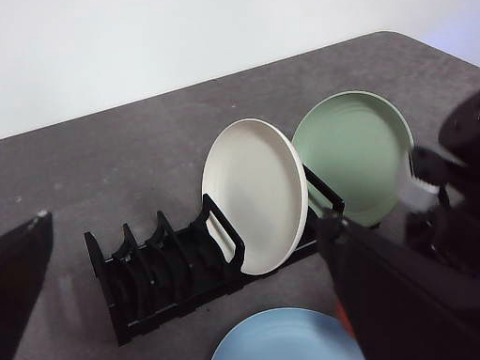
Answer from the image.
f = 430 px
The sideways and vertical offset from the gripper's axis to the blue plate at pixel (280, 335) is 11 cm to the right and 32 cm down.
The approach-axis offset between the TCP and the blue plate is 27 cm.
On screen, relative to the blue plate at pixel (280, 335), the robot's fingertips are higher.
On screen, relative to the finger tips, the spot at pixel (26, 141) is higher.
